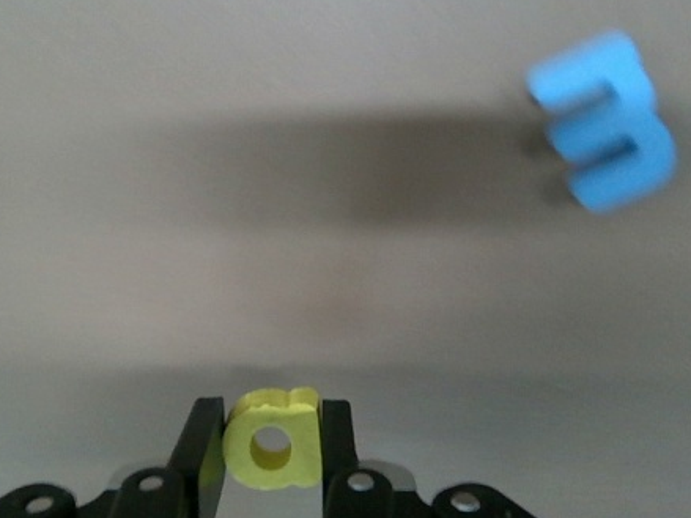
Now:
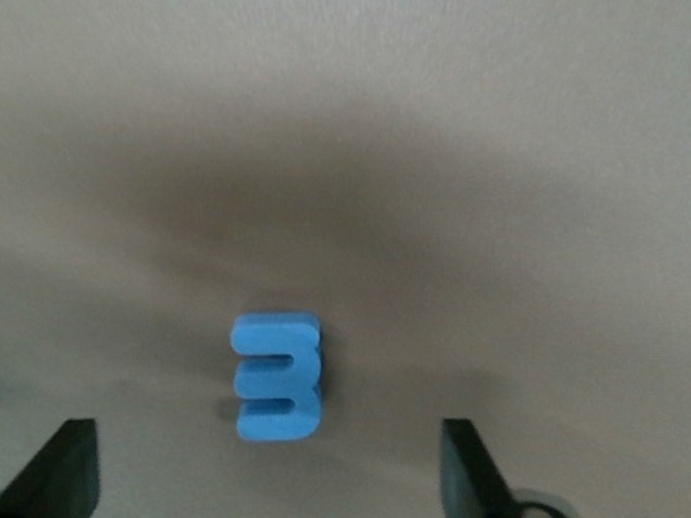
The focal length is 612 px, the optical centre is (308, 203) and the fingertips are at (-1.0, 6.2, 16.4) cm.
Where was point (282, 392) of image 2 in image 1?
[619, 136]
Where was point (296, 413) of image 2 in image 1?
[645, 155]
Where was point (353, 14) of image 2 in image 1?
out of view
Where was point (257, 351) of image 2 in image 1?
[568, 98]
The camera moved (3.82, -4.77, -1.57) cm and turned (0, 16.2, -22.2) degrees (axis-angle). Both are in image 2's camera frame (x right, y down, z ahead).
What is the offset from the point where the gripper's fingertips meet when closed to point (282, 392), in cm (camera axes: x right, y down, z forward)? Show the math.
Match in image 1: (619, 136)
Lens distortion: small
With the camera's turn undone = (619, 136) rotated by (0, -16.2, 22.2) degrees = (430, 222)
Parallax in y = 222 - 392 = -170 px
Pixels from centre = 222 - 203 = 19 px
Depth = (focal length * move down - pixels from centre * move ahead) / parallax = (612 * (-4.77) - 19 * (-1.57)) / (-170) = (-2919.24 - (-29.83)) / (-170) = -2889.41 / (-170) = 17.0 cm
Right of the camera = (x - centre x) * depth / focal length = (282 - 308) * 17.0 / 612 = -0.7 cm
Down from the camera = (y - centre y) * depth / focal length = (392 - 203) * 17.0 / 612 = 5.2 cm
Offset = (right, down, depth) - fingertips = (-0.7, 5.2, 17.0) - (-1.0, 6.2, 16.4) = (0.3, -1.0, 0.6) cm
Between the fingers? maybe
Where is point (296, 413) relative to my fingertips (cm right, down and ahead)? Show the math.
Match in image 1: (645, 155)
Lens distortion: small
With the camera's turn undone = (645, 155) rotated by (0, -16.2, 22.2) degrees = (443, 246)
Parallax in y = 246 - 413 = -167 px
Pixels from centre = 246 - 203 = 43 px
Depth = (focal length * move down - pixels from centre * move ahead) / parallax = (612 * (-4.77) - 43 * (-1.57)) / (-167) = (-2919.24 - (-67.51)) / (-167) = -2851.73 / (-167) = 17.1 cm
Right of the camera = (x - centre x) * depth / focal length = (296 - 308) * 17.1 / 612 = -0.3 cm
Down from the camera = (y - centre y) * depth / focal length = (413 - 203) * 17.1 / 612 = 5.9 cm
Offset = (right, down, depth) - fingertips = (-0.3, 5.9, 17.1) - (-1.0, 6.2, 16.4) = (0.7, -0.3, 0.7) cm
Between the fingers? maybe
